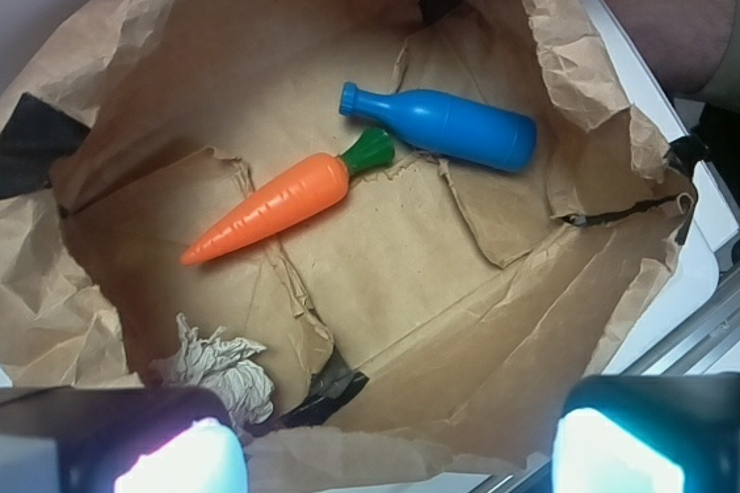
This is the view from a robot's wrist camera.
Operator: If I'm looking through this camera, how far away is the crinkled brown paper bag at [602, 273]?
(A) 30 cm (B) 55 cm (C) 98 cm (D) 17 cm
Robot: D
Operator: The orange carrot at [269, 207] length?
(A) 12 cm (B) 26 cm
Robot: A
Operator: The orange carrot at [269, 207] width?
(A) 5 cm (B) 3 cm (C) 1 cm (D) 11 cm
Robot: B
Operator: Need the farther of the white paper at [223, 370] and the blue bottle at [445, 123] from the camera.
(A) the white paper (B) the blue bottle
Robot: B
